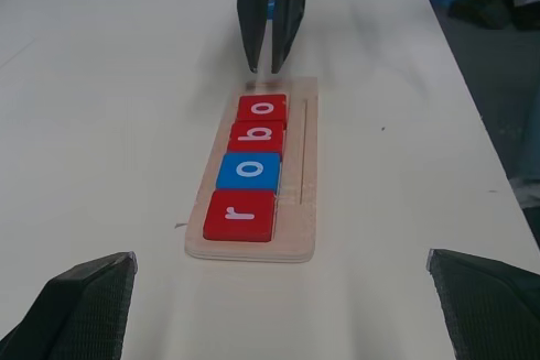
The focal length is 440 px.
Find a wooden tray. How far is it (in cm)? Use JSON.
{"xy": [292, 244], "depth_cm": 19.3}
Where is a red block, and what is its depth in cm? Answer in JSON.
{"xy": [240, 215], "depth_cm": 20.3}
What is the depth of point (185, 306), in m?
0.178
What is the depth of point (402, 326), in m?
0.163
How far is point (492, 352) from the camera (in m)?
0.079
